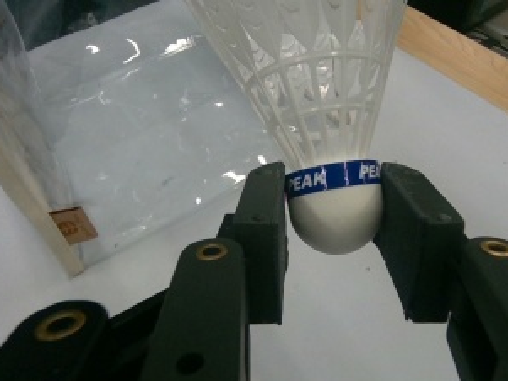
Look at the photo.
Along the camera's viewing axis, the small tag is 22.9 centimetres out.
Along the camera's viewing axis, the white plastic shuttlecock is 9.8 centimetres out.
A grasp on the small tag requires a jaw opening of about 1.8 centimetres.
